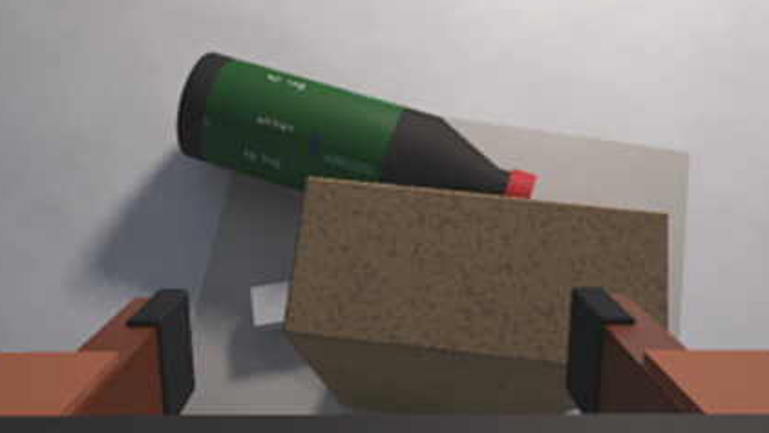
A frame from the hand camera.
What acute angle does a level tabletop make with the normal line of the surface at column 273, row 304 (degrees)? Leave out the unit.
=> 90
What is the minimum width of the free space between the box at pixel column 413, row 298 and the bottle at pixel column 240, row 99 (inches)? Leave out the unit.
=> 2.2
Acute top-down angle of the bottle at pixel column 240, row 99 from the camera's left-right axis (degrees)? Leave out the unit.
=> 18
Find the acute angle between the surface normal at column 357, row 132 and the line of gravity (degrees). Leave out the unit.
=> 6
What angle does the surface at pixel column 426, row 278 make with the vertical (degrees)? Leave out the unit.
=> 90
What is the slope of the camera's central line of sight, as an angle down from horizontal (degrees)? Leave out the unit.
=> 70
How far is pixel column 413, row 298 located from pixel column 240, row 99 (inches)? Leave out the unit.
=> 8.9
